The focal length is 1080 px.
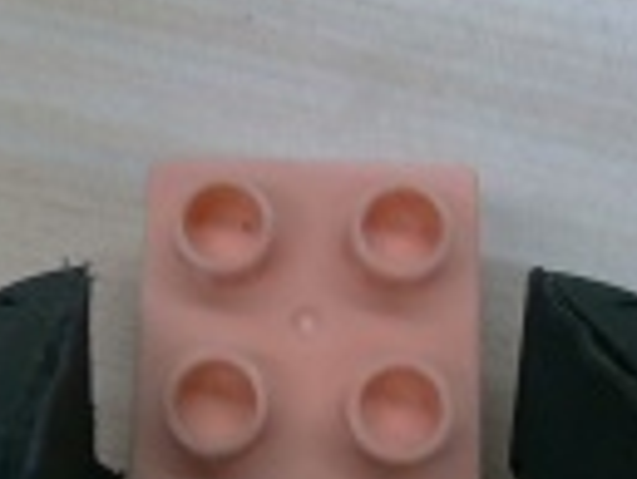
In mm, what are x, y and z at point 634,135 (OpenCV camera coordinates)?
(36, -12, 128)

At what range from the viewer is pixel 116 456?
97mm

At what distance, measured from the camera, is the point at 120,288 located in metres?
0.120

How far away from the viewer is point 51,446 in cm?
7.4

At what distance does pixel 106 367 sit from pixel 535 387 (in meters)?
0.049

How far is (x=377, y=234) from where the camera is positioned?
92 millimetres

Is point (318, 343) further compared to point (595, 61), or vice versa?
point (595, 61)

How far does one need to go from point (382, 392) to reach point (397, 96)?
5.0cm

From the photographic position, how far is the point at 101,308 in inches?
4.72

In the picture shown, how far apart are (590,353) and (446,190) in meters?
0.018

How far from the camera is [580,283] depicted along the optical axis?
9.4 cm

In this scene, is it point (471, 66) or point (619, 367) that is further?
point (471, 66)

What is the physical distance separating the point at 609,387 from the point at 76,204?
67 millimetres

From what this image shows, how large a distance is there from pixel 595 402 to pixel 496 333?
3.9cm

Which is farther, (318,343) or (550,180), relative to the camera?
(550,180)

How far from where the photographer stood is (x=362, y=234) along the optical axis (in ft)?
0.298

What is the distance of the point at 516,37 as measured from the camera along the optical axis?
13.0cm

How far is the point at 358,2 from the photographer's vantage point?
13.1 centimetres

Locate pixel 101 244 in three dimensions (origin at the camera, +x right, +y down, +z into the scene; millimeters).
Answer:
(-25, 1, 122)

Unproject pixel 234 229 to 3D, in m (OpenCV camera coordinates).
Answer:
(-0.007, -0.001, 0.092)

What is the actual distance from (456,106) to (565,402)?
5.0 centimetres
